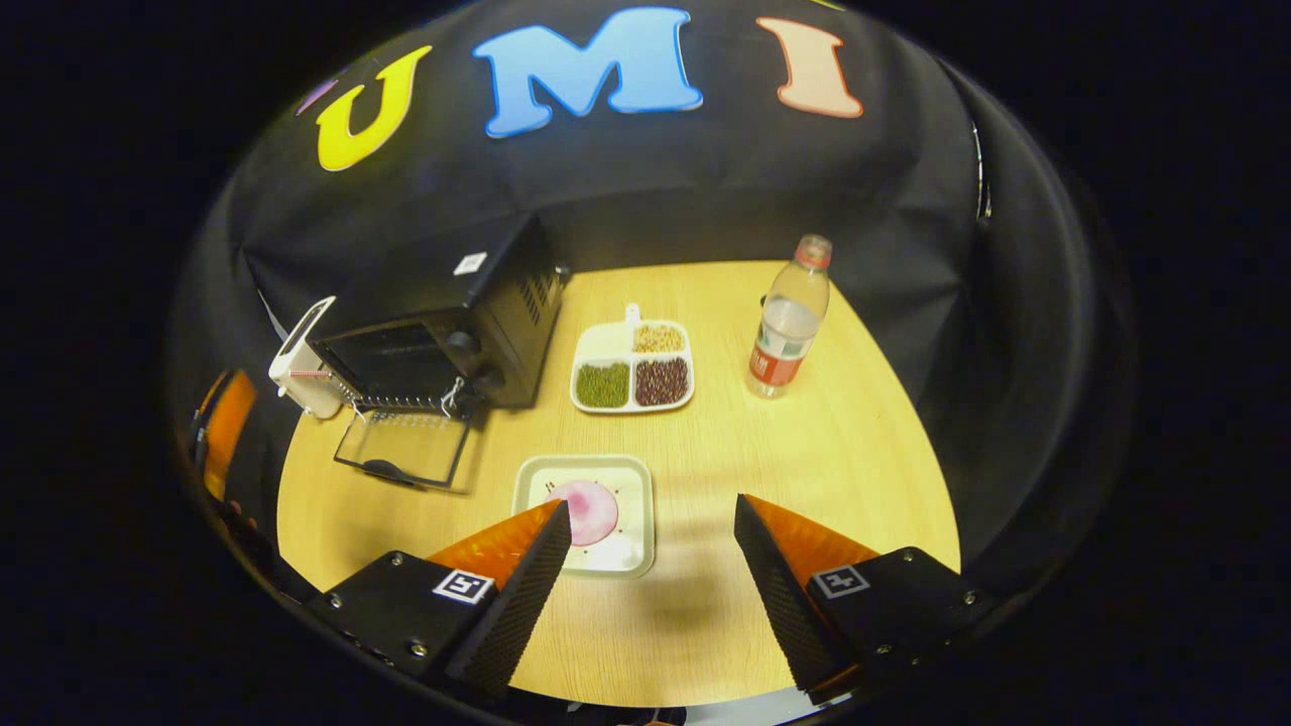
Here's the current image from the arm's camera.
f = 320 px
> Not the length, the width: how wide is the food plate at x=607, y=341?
about 15.9cm
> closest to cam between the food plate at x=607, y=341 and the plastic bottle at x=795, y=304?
the plastic bottle
